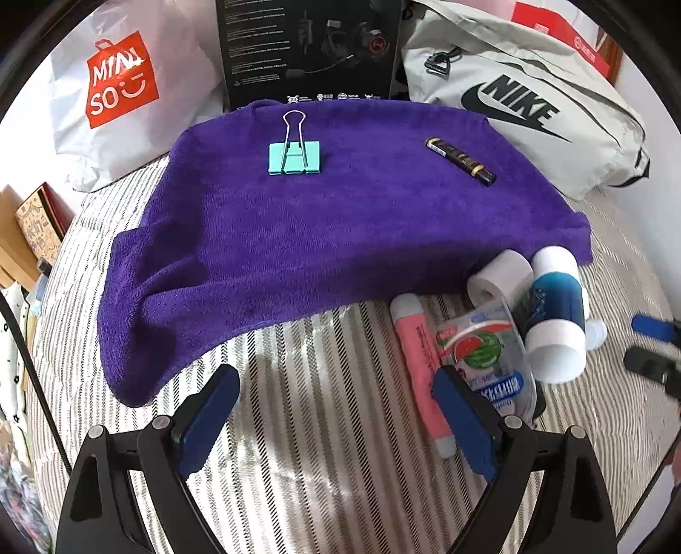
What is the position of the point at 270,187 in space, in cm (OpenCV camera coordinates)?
(-5.1, -8.4, 18.6)

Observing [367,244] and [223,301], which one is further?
[367,244]

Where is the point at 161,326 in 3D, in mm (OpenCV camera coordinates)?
(-85, 15, 107)

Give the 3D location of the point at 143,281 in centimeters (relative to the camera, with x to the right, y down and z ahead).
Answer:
(-10.0, -0.7, 10.9)

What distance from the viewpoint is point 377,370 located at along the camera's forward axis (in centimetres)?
12.9

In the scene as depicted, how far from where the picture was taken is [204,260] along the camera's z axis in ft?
0.501

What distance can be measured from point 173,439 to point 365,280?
10.2 centimetres

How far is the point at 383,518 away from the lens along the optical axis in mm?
90

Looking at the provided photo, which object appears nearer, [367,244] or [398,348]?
[398,348]

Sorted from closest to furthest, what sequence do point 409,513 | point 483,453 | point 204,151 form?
point 483,453 → point 409,513 → point 204,151

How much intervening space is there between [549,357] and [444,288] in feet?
0.235

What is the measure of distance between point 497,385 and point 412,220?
123 millimetres

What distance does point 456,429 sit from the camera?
0.083 meters

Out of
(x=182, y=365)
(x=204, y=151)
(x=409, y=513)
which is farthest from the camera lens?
(x=204, y=151)

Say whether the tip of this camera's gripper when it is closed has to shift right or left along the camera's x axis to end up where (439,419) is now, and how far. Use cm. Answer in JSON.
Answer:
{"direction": "right", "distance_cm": 4.9}

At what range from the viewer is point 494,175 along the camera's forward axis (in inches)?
7.83

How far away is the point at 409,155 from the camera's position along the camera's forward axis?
0.217m

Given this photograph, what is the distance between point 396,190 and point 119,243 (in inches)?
7.76

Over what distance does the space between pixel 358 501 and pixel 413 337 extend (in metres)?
0.088

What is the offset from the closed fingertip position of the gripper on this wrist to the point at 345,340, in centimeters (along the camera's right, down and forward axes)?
(0.5, -1.1, 0.6)

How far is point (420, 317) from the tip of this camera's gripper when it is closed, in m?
0.050

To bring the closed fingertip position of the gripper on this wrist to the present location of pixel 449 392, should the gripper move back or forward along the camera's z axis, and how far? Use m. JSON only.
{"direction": "back", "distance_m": 0.037}

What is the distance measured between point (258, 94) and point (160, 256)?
0.252m

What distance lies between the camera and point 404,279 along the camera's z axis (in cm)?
12.6

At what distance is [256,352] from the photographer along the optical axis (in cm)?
13.1

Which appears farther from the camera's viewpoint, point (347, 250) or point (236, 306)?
point (347, 250)

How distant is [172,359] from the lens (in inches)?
4.73
